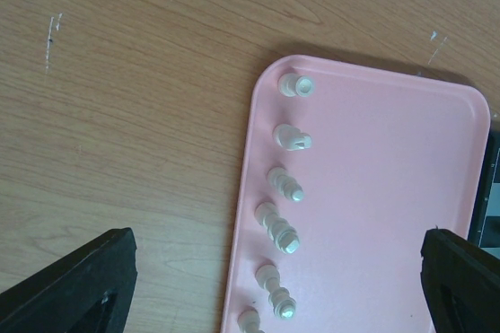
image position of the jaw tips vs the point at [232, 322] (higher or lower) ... Higher
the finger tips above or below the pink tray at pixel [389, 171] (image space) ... Below
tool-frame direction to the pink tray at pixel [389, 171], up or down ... Down
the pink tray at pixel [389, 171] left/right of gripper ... Right
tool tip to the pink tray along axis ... 0.181 meters
